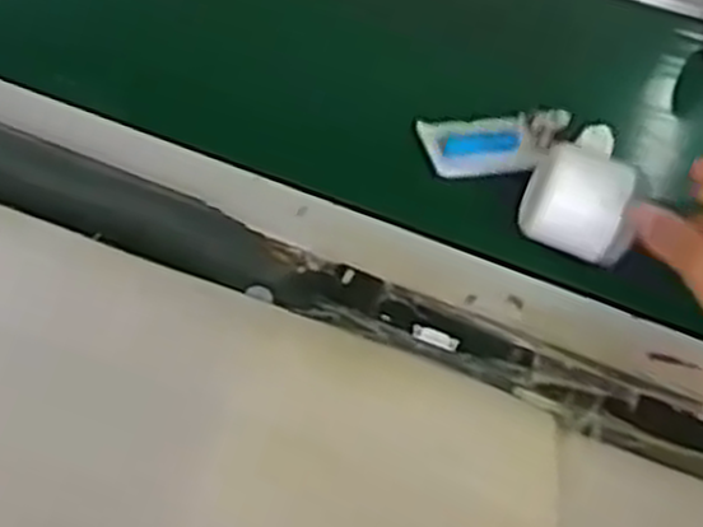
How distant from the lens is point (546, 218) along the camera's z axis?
579 mm

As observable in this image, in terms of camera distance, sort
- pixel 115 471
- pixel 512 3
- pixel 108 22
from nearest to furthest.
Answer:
pixel 115 471
pixel 108 22
pixel 512 3

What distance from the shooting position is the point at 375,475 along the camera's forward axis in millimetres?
508

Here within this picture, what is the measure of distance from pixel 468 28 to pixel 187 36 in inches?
9.66

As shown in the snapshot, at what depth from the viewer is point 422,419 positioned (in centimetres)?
52.0

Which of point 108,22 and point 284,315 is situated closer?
point 284,315

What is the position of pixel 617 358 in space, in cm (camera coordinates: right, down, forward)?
(14.0, 4.9, 57.9)

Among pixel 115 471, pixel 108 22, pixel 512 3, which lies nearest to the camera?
pixel 115 471

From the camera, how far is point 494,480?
19.98 inches

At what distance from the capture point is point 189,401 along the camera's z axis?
49.7cm

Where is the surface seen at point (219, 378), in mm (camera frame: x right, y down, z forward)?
(-71, 61, 505)

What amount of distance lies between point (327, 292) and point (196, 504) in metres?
0.14

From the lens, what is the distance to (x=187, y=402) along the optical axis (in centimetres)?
49.7

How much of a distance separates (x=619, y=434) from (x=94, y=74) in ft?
1.56

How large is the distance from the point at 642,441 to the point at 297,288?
0.626 ft

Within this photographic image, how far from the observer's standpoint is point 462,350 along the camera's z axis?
1.823 ft

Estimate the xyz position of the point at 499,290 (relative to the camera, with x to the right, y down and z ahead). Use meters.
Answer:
(0.080, 0.014, 0.582)

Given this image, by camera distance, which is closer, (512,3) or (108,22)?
(108,22)

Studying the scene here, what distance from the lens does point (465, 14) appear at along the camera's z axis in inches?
33.64

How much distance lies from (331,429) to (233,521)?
0.224 feet

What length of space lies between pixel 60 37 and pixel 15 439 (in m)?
0.40

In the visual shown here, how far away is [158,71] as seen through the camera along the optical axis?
0.80 m
